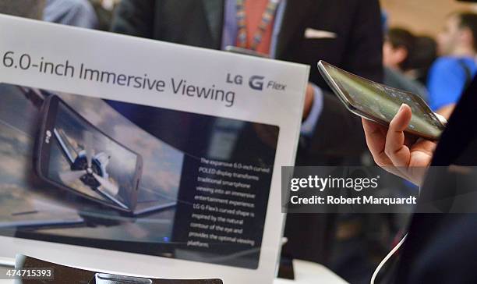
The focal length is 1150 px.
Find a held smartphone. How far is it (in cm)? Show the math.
Pixel: (380, 102)
Edge pixels: (318, 68), (443, 129)
Apparent size = sqrt((443 - 318)**2 + (129 - 68)**2) = 139 px
Real size ~ 14.5 cm
Distance from the camera = focal length * real size / apparent size = 1150 * 14.5 / 139 = 120.0 cm
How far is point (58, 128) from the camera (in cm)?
136.4
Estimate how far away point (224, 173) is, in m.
1.375
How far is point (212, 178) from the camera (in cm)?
137.5
